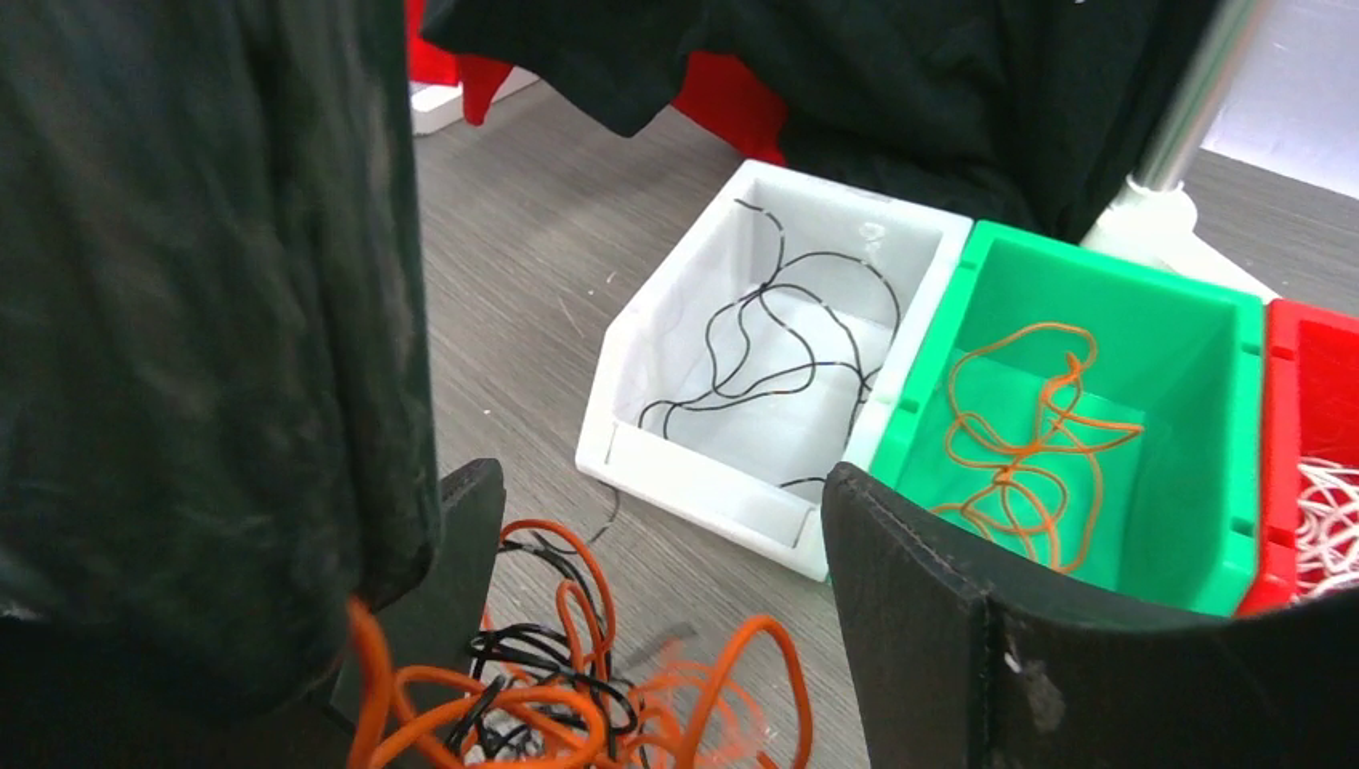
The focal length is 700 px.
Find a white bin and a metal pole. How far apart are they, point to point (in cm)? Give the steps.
White bin: pixel (710, 473), depth ≈ 29.0 cm
Metal pole: pixel (1181, 128), depth ≈ 34.7 cm
Difference across the image ≈ 29.4 cm
Depth difference = 34.7 − 29.0 = 5.7 cm
Distance = √(difference across the image² + depth difference²) = √(29.4² + 5.7²) = 29.9 cm
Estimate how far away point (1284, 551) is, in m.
0.219
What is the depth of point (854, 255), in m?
0.364
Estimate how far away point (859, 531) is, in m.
0.120
